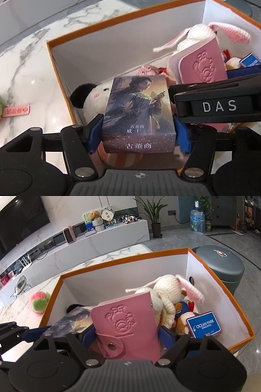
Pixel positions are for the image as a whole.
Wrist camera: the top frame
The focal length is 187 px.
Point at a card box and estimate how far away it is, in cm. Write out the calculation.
Pixel: (139, 106)
Opposite edges: (104, 115), (172, 113)
Apparent span = sqrt((172 - 104)^2 + (115 - 113)^2) = 68 px
Actual span: about 5.1 cm
Depth = focal length * actual span / apparent span = 187 * 5.1 / 68 = 14.0 cm
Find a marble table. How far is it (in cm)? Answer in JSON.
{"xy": [14, 61], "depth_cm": 38.0}
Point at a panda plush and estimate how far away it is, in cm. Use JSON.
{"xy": [89, 94], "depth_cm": 22.1}
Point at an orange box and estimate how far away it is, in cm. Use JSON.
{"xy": [114, 19], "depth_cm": 25.1}
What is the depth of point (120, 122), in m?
0.130
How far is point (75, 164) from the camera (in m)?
0.065
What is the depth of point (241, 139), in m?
0.080
